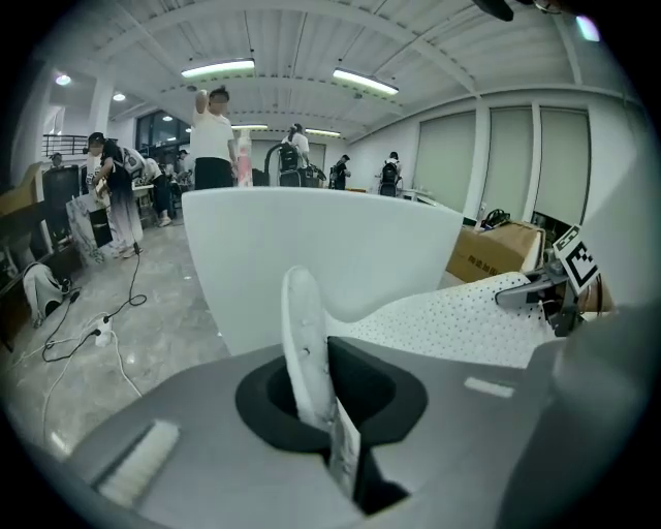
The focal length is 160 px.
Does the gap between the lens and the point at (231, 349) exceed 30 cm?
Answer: Yes.
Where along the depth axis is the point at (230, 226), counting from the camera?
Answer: 26 cm.
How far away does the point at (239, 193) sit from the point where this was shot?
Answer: 24 cm.
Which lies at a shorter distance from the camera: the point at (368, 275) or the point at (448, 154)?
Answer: The point at (368, 275).
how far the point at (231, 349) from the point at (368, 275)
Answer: 48 cm.
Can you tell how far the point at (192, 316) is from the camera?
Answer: 62 cm.
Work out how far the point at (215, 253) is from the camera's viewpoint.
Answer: 28 cm.
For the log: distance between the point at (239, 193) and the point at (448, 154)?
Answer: 399 cm.
